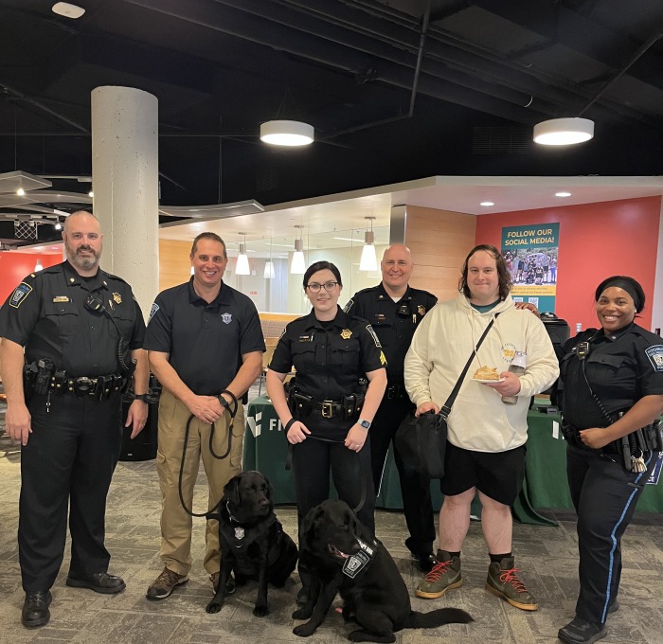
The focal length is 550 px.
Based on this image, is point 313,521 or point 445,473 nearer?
point 313,521

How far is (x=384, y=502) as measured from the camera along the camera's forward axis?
12.4ft

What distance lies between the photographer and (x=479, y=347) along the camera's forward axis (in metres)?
2.52

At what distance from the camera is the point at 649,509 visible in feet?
11.5

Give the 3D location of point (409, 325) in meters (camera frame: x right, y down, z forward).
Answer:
(0.42, 0.02, 2.94)

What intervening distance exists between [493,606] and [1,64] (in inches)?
230

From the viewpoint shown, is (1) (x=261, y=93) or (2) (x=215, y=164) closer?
(1) (x=261, y=93)

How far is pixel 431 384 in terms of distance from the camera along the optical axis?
8.71 feet

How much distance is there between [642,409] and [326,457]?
4.38 ft

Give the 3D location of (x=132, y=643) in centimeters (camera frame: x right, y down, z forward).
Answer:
(-81, 131, 224)

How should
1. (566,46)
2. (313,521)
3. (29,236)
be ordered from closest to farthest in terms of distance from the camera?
(313,521)
(566,46)
(29,236)

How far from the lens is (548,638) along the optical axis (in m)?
2.35

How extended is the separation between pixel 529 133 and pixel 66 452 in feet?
18.4

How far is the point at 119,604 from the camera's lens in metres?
2.52

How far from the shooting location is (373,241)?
8914mm

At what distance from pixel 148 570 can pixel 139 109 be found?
11.8 ft

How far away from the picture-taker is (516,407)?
2.49 m

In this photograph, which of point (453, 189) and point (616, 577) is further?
point (453, 189)

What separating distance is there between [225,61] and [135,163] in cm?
118

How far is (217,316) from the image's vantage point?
258 cm

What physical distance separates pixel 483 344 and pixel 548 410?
140cm

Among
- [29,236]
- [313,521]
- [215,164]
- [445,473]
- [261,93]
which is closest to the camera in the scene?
[313,521]

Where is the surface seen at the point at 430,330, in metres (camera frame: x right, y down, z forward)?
(0.48, 0.04, 2.67)
